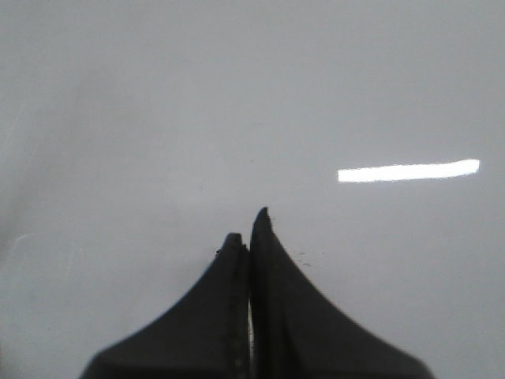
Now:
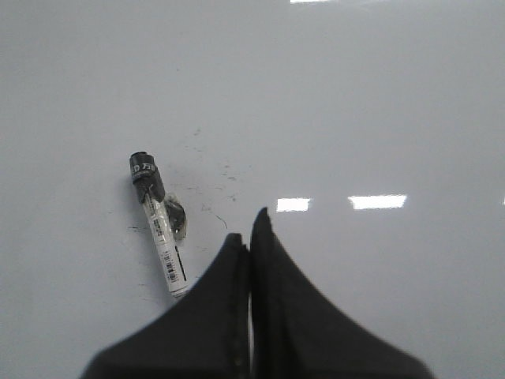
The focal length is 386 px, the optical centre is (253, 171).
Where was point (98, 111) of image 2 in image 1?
[184, 204]
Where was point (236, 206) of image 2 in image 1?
hidden
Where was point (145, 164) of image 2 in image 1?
hidden
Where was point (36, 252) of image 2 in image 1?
hidden
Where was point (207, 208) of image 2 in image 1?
hidden
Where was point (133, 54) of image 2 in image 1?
[211, 149]
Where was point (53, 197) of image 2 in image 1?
[153, 283]
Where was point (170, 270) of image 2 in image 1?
hidden
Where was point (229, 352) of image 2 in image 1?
on the gripper
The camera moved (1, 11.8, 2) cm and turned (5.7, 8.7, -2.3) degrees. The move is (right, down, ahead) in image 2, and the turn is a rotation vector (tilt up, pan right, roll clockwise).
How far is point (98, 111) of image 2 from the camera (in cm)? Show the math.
Match in image 1: (184, 204)
Lens distortion: small
Without the rotation = (184, 204) rotated by (-5.7, -8.7, 2.3) degrees = (118, 241)
Disparity in y = 241 - 111 = 130 px
Pixels from centre = 241 - 171 = 70 px
Depth = (focal length · move down - pixels from centre · move ahead) / disparity = (386 · 11.8 - 70 · 2) / 130 = (4554.8 - 140) / 130 = 4414.8 / 130 = 34.0 cm
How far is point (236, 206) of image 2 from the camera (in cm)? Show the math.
Match in image 1: hidden, so can't triangulate
Estimated depth ≈ 32.8 cm
